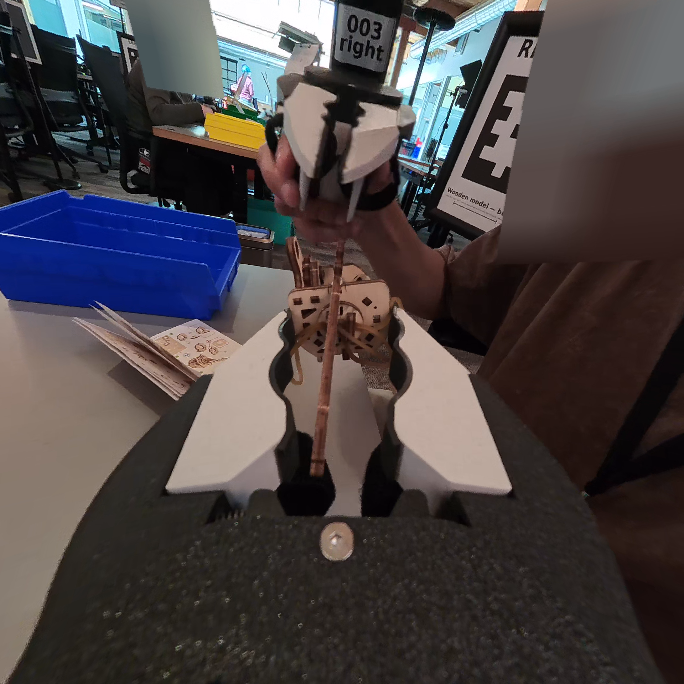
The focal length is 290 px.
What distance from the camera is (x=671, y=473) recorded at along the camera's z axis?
19.1 centimetres

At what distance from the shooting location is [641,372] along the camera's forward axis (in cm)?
22.1

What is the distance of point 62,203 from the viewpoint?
18.98 inches

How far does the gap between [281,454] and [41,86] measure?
3.960 m

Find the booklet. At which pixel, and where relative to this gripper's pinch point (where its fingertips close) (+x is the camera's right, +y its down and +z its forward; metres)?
[162,351], offset (-0.186, 0.025, 0.145)

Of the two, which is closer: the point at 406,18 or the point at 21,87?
the point at 21,87

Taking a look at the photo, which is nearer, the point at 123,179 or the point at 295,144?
the point at 295,144

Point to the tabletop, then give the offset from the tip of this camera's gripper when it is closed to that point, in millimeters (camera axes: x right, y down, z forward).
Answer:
[55, 407], offset (-293, 81, 141)

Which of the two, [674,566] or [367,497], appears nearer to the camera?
[674,566]

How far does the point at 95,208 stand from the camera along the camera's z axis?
507 millimetres

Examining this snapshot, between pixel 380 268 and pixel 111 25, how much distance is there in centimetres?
687.3

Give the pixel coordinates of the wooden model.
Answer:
(338, 311)

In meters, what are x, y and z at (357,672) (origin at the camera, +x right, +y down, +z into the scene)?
(0.002, 0.043, 0.037)

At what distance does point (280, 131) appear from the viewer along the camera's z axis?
19.9 cm

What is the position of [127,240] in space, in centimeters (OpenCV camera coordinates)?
(-40.3, -19.1, 53.8)

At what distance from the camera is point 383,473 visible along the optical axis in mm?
298

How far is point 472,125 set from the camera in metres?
0.522

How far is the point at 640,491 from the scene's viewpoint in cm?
19.9

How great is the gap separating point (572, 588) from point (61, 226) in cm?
71.4

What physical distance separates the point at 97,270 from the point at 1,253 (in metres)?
0.099
